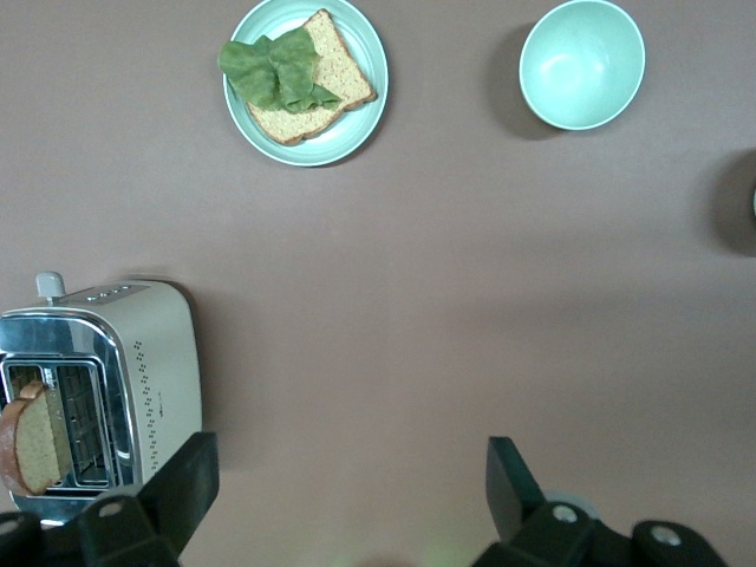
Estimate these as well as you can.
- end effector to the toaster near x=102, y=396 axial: 317 millimetres
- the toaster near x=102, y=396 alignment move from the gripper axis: left: 291 millimetres; down: 82 millimetres
